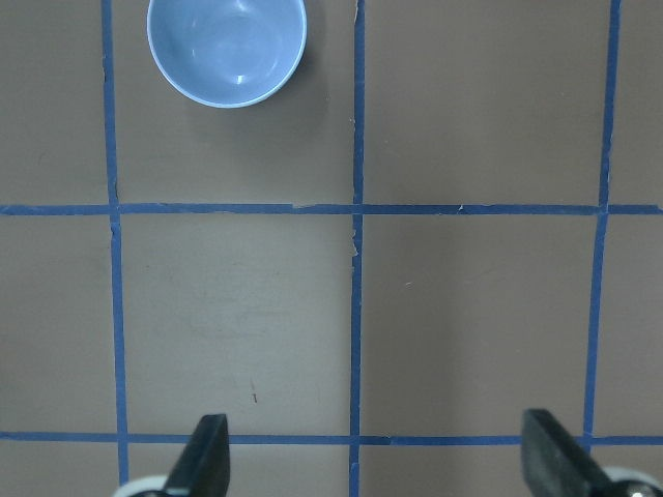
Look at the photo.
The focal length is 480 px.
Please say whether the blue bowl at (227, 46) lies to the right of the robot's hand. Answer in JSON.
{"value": false}
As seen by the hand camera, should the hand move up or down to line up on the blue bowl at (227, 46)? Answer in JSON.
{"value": "up"}
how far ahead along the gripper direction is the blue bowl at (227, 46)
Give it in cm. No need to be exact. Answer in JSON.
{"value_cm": 32}
